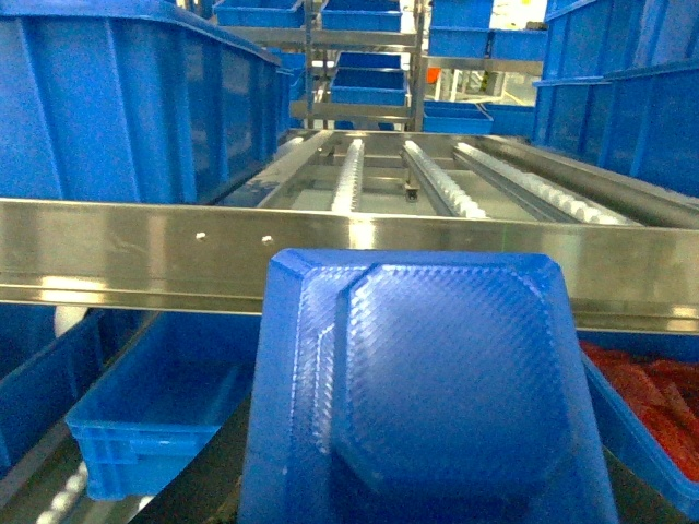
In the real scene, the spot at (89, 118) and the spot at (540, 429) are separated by 393 mm, point to point.
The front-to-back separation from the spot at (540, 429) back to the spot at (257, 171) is 586 mm.
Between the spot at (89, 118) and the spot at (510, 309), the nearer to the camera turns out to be the spot at (510, 309).
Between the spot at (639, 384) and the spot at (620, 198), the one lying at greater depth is the spot at (639, 384).
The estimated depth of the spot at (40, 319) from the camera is 1013 mm.
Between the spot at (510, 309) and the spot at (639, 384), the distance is 1066 mm.
